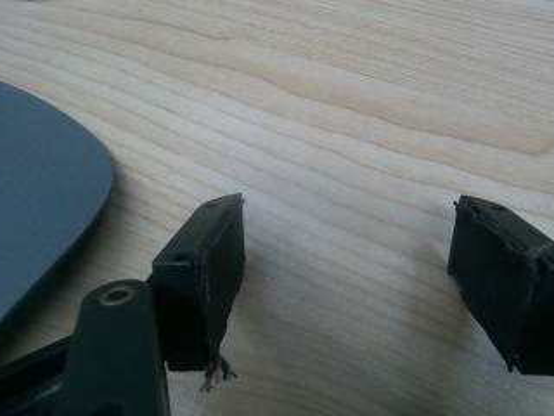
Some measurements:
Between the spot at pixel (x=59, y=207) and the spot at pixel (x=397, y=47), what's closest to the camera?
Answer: the spot at pixel (x=59, y=207)
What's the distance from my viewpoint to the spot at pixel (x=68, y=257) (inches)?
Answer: roughly 4.6 inches
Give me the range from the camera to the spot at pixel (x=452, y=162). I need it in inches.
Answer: roughly 4.8 inches
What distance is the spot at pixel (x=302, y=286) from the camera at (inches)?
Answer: roughly 4.2 inches
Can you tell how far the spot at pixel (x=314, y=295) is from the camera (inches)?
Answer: roughly 4.1 inches
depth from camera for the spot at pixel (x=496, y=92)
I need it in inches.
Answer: roughly 5.3 inches
